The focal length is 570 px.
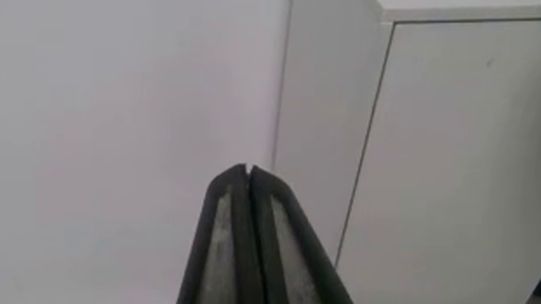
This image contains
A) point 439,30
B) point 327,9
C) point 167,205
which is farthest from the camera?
point 167,205

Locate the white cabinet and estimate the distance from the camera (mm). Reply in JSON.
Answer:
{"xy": [480, 204], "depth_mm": 499}

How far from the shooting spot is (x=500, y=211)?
1.678 feet

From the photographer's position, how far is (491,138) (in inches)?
17.95

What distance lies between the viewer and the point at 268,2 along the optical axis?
61.9 cm

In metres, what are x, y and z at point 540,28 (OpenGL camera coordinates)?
(0.177, 0.081, -0.406)

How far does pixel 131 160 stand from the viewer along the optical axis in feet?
2.281

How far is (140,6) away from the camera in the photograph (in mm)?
594

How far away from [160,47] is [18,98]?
0.569ft

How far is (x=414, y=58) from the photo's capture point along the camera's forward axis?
1.293 ft

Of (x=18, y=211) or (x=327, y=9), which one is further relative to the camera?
(x=18, y=211)

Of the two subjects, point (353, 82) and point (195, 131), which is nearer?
point (353, 82)

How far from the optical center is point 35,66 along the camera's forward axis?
0.602m

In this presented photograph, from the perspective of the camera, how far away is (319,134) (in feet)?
1.748

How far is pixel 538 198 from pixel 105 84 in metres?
0.452

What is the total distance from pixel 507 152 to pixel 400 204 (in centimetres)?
9.0

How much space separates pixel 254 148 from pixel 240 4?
18.5cm

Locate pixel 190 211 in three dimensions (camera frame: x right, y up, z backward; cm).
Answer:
(-11.1, -8.0, -75.2)
